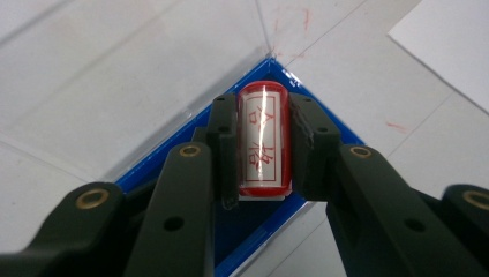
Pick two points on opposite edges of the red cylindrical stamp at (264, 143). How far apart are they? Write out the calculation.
Actual size: about 4.8 cm
Opposite edges: (262, 81), (266, 196)
Apparent size = sqrt((266 - 262)^2 + (196 - 81)^2) = 115 px
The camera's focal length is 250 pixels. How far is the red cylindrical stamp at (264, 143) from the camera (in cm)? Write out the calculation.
Distance = focal length * actual size / apparent size = 250 * 4.8 / 115 = 10.4 cm
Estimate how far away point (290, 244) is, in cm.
15.0
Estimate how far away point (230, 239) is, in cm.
13.8
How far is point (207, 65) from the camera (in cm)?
18.4
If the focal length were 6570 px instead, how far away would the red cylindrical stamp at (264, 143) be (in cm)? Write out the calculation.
Distance = focal length * actual size / apparent size = 6570 * 4.8 / 115 = 274.2 cm
